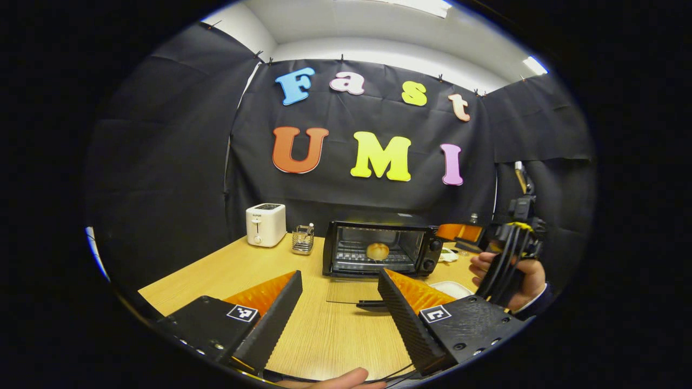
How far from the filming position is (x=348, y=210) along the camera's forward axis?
34.02 inches

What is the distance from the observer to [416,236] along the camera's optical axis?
1.546 feet

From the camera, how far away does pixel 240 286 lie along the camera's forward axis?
30.6 cm

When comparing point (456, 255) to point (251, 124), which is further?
point (251, 124)

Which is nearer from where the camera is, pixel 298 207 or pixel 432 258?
pixel 432 258

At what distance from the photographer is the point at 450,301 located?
0.07 m

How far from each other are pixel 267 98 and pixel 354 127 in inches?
22.55

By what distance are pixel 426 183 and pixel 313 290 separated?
0.80 metres

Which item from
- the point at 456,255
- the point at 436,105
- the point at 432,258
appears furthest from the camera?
the point at 436,105

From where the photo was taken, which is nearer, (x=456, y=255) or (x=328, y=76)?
(x=456, y=255)

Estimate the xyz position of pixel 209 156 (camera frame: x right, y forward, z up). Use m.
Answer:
(-0.670, 0.648, 0.237)

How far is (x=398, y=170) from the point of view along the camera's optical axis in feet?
2.86

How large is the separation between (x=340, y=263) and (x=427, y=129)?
3.146ft

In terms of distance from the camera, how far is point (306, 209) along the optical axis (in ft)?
2.82

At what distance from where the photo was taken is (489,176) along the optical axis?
2.621ft

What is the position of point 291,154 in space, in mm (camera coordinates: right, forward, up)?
(-271, 849, 261)

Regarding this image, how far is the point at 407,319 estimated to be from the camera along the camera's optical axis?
70 millimetres

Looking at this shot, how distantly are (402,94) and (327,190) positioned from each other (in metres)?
0.84

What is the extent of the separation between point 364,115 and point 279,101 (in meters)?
0.51

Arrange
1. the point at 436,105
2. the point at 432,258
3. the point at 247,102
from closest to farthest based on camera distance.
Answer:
1. the point at 432,258
2. the point at 247,102
3. the point at 436,105

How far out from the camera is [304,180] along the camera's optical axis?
0.86 metres

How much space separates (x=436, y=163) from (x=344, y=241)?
704 millimetres

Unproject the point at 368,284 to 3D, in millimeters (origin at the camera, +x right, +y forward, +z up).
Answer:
(68, 404, -261)
